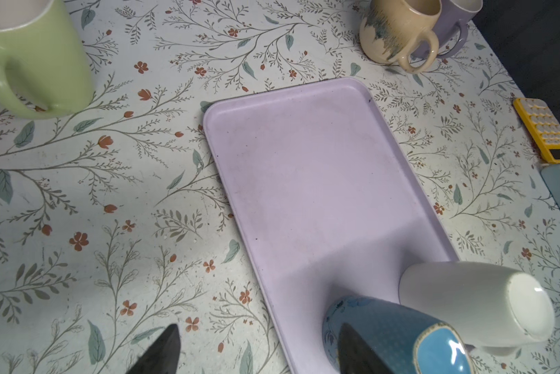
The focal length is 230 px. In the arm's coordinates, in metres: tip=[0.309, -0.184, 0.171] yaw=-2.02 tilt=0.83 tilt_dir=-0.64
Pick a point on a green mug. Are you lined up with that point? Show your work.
Green mug: at (22, 37)
Spot straight below the gripper: (225, 311)
Error right in the picture ≈ -0.167 m
Error up in the picture ≈ 0.185 m
Picture right, in the arm's axes = (cos(yaw), sin(yaw)) = (cos(-2.02), sin(-2.02)) = (-0.434, -0.901)
Picture up, in the arm's axes = (-sin(yaw), cos(yaw)) = (0.901, -0.434)
Move = error right · picture right + error up · picture up = -0.167 · (-0.434, -0.901) + 0.185 · (0.901, -0.434) = (0.239, 0.070) m
New position = tip + move = (0.309, -0.184) + (0.239, 0.070) = (0.548, -0.114) m
Distance to move = √(0.239² + 0.070²) = 0.249 m
Lined up (within 0.02 m)? 0.249 ≥ 0.02, so no
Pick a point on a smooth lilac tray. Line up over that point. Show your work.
Smooth lilac tray: at (336, 218)
Spot straight below the gripper: (225, 311)
Error right in the picture ≈ 0.138 m
Error up in the picture ≈ 0.101 m
Picture right, in the arm's axes = (cos(yaw), sin(yaw)) = (cos(-2.02), sin(-2.02)) = (-0.434, -0.901)
Picture up, in the arm's axes = (-sin(yaw), cos(yaw)) = (0.901, -0.434)
Move = error right · picture right + error up · picture up = 0.138 · (-0.434, -0.901) + 0.101 · (0.901, -0.434) = (0.031, -0.168) m
New position = tip + move = (0.309, -0.184) + (0.031, -0.168) = (0.340, -0.352) m
Distance to move = √(0.031² + (-0.168)²) = 0.171 m
Lined up before the move (within 0.02 m)? 0.171 ≥ 0.02, so no
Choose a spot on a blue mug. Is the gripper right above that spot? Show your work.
Blue mug: at (418, 345)
Spot straight below the gripper: (225, 311)
Error right in the picture ≈ 0.129 m
Error up in the picture ≈ -0.018 m
Picture right, in the arm's axes = (cos(yaw), sin(yaw)) = (cos(-2.02), sin(-2.02)) = (-0.434, -0.901)
Picture up, in the arm's axes = (-sin(yaw), cos(yaw)) = (0.901, -0.434)
Move = error right · picture right + error up · picture up = 0.129 · (-0.434, -0.901) + (-0.018) · (0.901, -0.434) = (-0.072, -0.108) m
New position = tip + move = (0.309, -0.184) + (-0.072, -0.108) = (0.237, -0.292) m
Distance to move = √((-0.072)² + (-0.108)²) = 0.130 m
Lined up (within 0.02 m)? 0.130 ≥ 0.02, so no
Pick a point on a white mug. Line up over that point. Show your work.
White mug: at (489, 300)
Spot straight below the gripper: (225, 311)
Error right in the picture ≈ 0.227 m
Error up in the picture ≈ 0.010 m
Picture right, in the arm's axes = (cos(yaw), sin(yaw)) = (cos(-2.02), sin(-2.02)) = (-0.434, -0.901)
Picture up, in the arm's axes = (-sin(yaw), cos(yaw)) = (0.901, -0.434)
Move = error right · picture right + error up · picture up = 0.227 · (-0.434, -0.901) + 0.010 · (0.901, -0.434) = (-0.090, -0.209) m
New position = tip + move = (0.309, -0.184) + (-0.090, -0.209) = (0.219, -0.393) m
Distance to move = √((-0.090)² + (-0.209)²) = 0.228 m
Lined up before the move (within 0.02 m)? 0.228 ≥ 0.02, so no
